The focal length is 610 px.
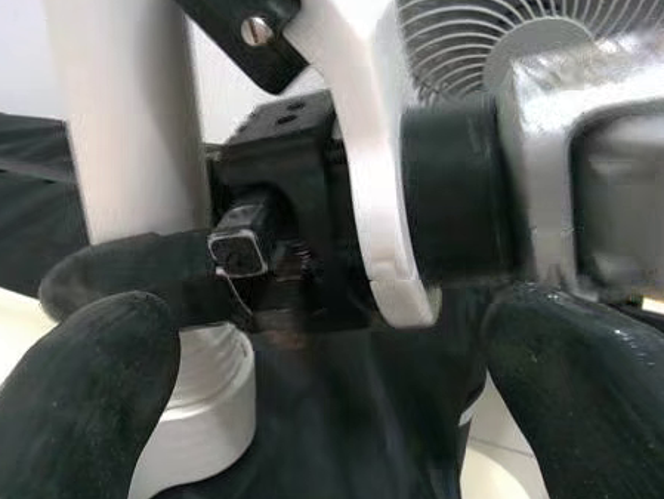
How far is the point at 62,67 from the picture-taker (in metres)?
0.14

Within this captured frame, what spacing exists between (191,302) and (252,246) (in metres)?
0.03

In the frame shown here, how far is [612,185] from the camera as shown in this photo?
111 millimetres

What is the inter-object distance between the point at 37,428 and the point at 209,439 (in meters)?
0.12

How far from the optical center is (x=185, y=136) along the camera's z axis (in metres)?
0.15

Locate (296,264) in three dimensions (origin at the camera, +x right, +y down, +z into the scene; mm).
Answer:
(-8, 3, 133)

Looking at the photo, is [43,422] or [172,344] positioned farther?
[172,344]

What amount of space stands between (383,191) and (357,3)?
34 mm

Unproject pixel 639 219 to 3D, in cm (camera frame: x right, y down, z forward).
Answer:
(5.5, -0.5, 11.2)

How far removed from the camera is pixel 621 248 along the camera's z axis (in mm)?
116

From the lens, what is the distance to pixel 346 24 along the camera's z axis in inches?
4.32

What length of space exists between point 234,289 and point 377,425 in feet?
0.32

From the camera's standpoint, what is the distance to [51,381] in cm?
6.6

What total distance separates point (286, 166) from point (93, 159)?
5.7 centimetres

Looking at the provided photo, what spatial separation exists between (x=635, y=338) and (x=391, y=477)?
0.426 feet

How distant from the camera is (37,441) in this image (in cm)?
5.8

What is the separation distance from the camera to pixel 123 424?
0.240 feet

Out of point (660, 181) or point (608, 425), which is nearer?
point (608, 425)

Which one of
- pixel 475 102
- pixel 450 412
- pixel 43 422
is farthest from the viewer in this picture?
pixel 450 412

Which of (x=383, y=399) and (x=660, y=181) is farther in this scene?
(x=383, y=399)

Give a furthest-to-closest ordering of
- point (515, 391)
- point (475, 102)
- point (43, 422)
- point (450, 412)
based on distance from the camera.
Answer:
point (450, 412) > point (475, 102) > point (515, 391) > point (43, 422)

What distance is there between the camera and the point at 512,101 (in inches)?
4.62

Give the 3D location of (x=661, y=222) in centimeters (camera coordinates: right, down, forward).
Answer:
(5.8, -0.5, 11.1)
